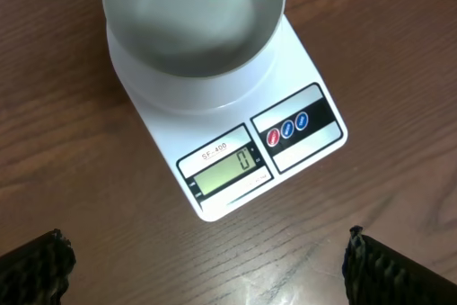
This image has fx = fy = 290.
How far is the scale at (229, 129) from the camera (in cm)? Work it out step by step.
Actual size ≈ 15.1 cm
Opposite edges: (150, 131), (301, 45)
Size in pixels = √((301 - 150)² + (131 - 45)²) = 174 px
Depth = focal length × actual size / size in pixels = 290 × 15.1 / 174 = 25.2 cm
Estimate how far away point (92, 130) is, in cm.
26.7
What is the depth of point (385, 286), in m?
0.077
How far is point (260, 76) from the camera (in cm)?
24.4
